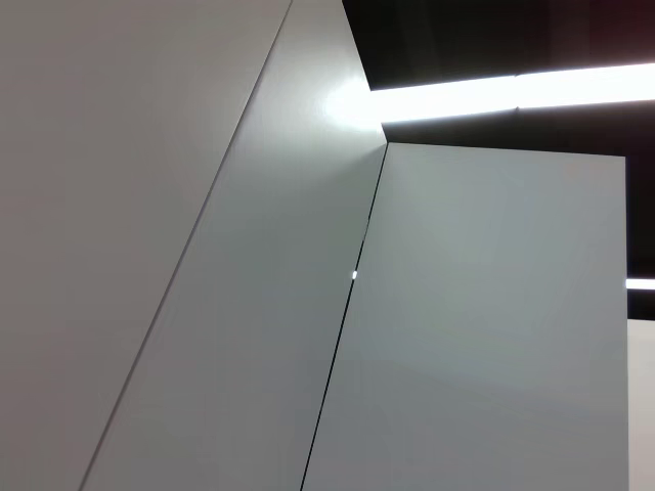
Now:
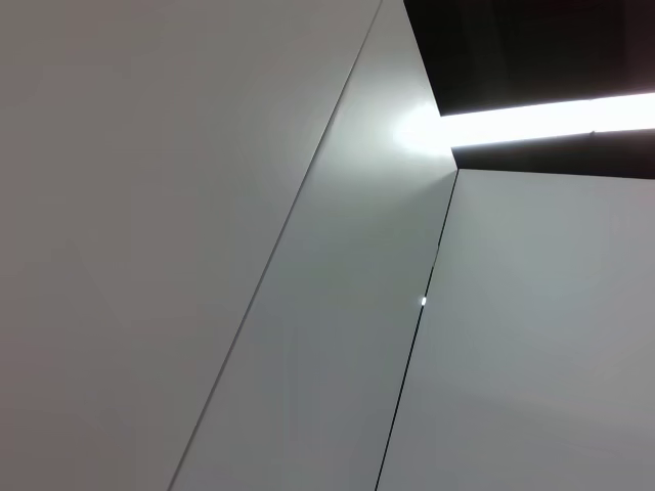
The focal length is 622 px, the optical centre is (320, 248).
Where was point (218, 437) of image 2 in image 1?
[139, 423]
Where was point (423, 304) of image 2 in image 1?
[353, 278]
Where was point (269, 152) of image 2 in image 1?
[189, 123]
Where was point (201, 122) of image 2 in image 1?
[111, 88]
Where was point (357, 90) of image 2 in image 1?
[283, 59]
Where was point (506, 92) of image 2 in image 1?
[435, 67]
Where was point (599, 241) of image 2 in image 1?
[522, 215]
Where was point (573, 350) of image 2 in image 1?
[497, 321]
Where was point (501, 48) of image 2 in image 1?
[430, 23]
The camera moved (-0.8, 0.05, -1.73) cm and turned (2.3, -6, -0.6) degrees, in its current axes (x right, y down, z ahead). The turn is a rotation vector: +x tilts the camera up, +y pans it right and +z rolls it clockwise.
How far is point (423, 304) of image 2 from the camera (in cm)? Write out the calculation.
Match in image 1: (353, 278)
Lens distortion: small
Without the rotation = (353, 278) rotated by (-2.3, 6, 0.6) degrees = (419, 304)
Shift in x = 419 - 423 = -4 px, too small to triangulate
Depth: about 104.2 cm
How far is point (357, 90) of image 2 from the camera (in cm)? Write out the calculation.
Match in image 1: (283, 59)
Lens distortion: small
Without the rotation = (283, 59) rotated by (-2.3, 6, 0.6) degrees = (350, 86)
Shift in x = 350 - 357 = -7 px, too small to triangulate
Depth: about 75.2 cm
